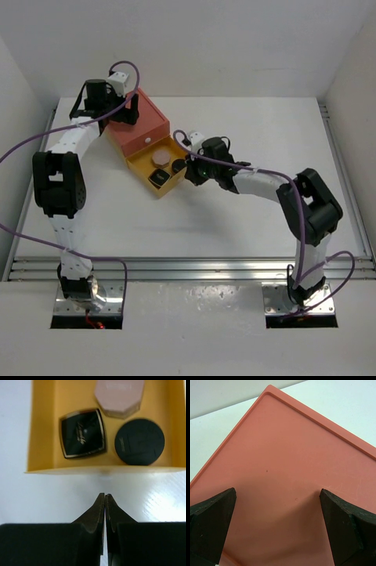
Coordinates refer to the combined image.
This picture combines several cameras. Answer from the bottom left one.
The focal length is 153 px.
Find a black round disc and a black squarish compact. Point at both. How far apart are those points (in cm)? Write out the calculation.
Black round disc: at (140, 441), depth ≈ 18.5 cm
Black squarish compact: at (82, 432), depth ≈ 21.1 cm
Gap in the image plane ≈ 7.6 cm
Depth gap = 21.1 - 18.5 = 2.6 cm
Total distance = sqrt(gap in the image plane^2 + depth gap^2) = sqrt(7.6^2 + 2.6^2) = 8.0 cm
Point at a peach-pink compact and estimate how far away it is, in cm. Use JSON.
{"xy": [120, 397], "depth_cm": 19.8}
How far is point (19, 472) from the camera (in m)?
0.245
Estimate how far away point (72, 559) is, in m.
0.029
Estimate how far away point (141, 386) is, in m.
0.195
